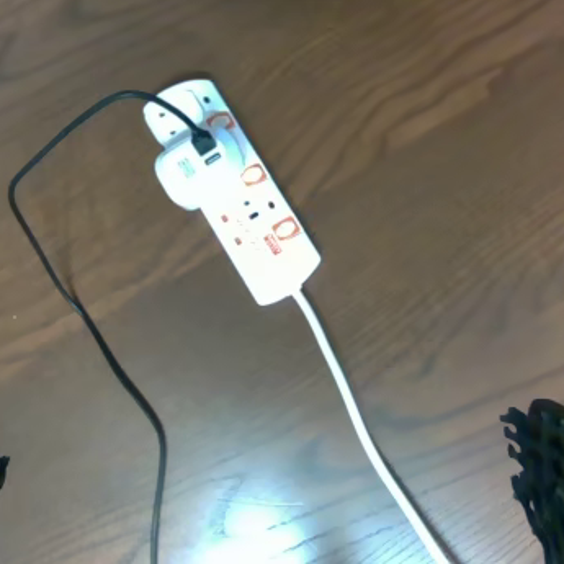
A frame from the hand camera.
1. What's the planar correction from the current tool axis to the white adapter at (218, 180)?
Left by 1.5 cm; down by 4.1 cm
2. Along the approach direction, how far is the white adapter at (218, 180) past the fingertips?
Approximately 33.9 cm
